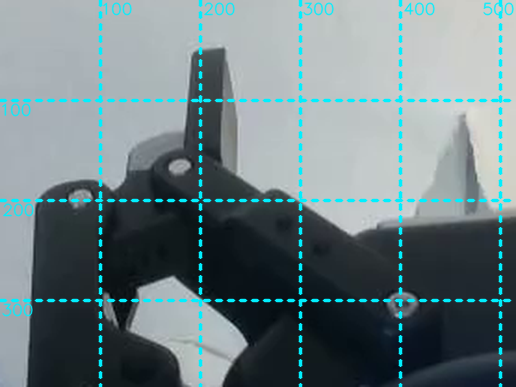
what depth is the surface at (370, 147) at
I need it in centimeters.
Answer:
Roughly 71.8 centimeters
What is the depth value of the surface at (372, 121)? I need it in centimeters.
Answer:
Roughly 70.3 centimeters
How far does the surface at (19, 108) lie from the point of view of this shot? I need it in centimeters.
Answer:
Roughly 70.7 centimeters
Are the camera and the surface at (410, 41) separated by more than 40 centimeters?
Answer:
Yes
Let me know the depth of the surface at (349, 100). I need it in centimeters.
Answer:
Roughly 69.1 centimeters
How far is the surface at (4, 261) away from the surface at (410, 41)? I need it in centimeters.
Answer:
Roughly 34.2 centimeters
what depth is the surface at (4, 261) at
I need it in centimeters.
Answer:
Roughly 81.4 centimeters
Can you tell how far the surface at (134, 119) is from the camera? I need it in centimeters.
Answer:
Roughly 71.0 centimeters
